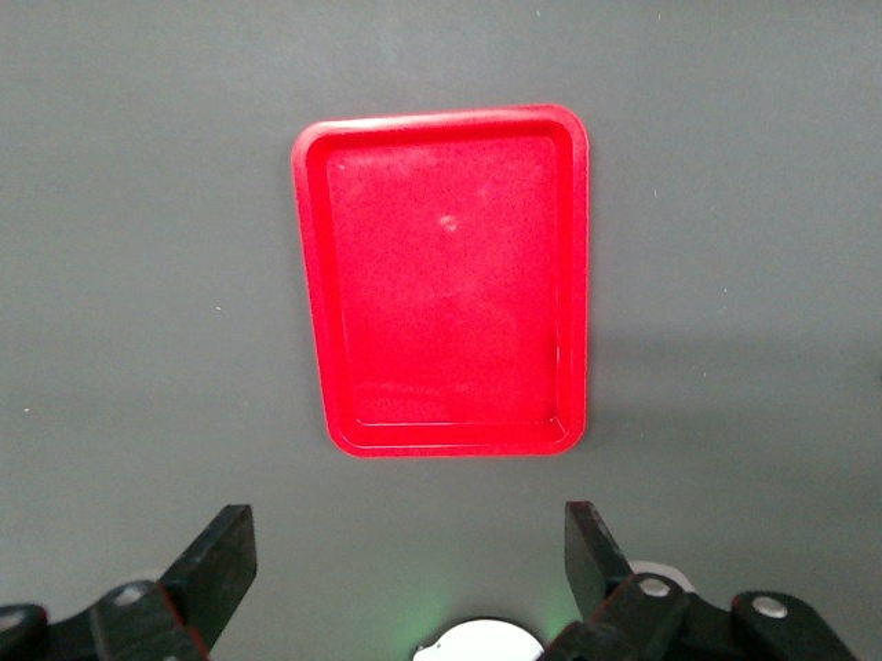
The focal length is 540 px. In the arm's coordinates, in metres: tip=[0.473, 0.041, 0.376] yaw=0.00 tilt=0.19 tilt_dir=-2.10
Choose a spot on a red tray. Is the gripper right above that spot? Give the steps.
Red tray: at (449, 441)
Going straight down, the gripper lands at: (472, 301)
Gap right in the image ~ -0.023 m
Gap up in the image ~ -0.145 m
Image right, in the arm's axes = (cos(yaw), sin(yaw)) = (cos(0.00), sin(0.00)) = (1.000, 0.000)
Image up, in the arm's axes = (-sin(yaw), cos(yaw)) = (0.000, 1.000)
Move = gap right * image right + gap up * image up = -0.023 * (1.000, 0.000) + (-0.145) * (0.000, 1.000) = (-0.023, -0.145) m
New position = tip + move = (0.473, 0.041) + (-0.023, -0.145) = (0.450, -0.104) m
Length of the move = sqrt((-0.023)**2 + (-0.145)**2) = 0.147 m
Lined up (within 0.02 m)? 0.147 >= 0.02, so no
